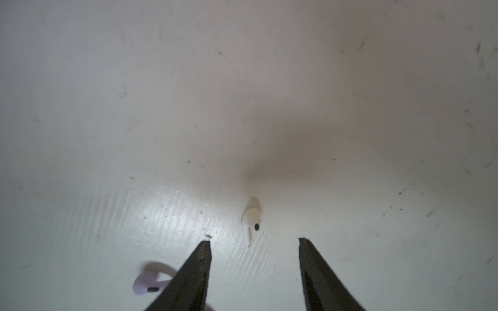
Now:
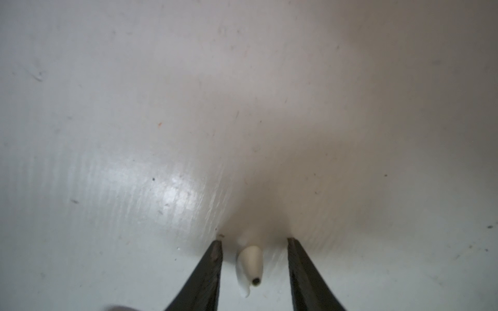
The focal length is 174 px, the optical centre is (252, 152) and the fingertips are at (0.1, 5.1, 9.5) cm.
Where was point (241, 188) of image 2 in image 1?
[246, 168]
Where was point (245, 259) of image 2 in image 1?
[249, 215]
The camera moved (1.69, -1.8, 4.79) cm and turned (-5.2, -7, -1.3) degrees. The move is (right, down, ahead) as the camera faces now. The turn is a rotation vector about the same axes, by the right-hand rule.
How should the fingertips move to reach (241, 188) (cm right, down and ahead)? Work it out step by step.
In image 1: (246, 168)
Lens distortion: small
With the camera's turn undone = (246, 168) rotated by (5.2, 7, 1.3) degrees = (267, 152)
Parallax in y = 152 - 188 = -36 px
Pixels from centre = 152 - 152 = 0 px
Depth = (focal length · move down - pixels from centre · move ahead) / parallax = (174 · (-1.8) - 0 · 4.79) / (-36) = (-313.2 - 0) / (-36) = -313.2 / (-36) = 8.7 cm
Right of the camera = (x - centre x) · depth / focal length = (241 - 252) · 8.7 / 174 = -0.5 cm
Down from the camera = (y - centre y) · depth / focal length = (188 - 152) · 8.7 / 174 = 1.8 cm
From the fingertips = (right, down, depth) - fingertips = (-0.5, 1.8, 8.7) - (0.1, 5.1, 9.5) = (-0.6, -3.3, -0.8) cm
Would the fingertips close on that exact spot? no
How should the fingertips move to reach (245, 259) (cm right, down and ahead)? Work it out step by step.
In image 1: (249, 215)
Lens distortion: small
With the camera's turn undone = (249, 215) rotated by (5.2, 7, 1.3) degrees = (269, 198)
Parallax in y = 198 - 259 = -61 px
Pixels from centre = 198 - 152 = 46 px
Depth = (focal length · move down - pixels from centre · move ahead) / parallax = (174 · (-1.8) - 46 · 4.79) / (-61) = (-313.2 - 220.34) / (-61) = -533.54 / (-61) = 8.7 cm
Right of the camera ≈ -0.4 cm
Down from the camera ≈ 5.0 cm
From the fingertips = (right, down, depth) - fingertips = (-0.4, 5.0, 8.7) - (0.1, 5.1, 9.5) = (-0.5, -0.1, -0.8) cm
Would the fingertips close on that exact spot? yes
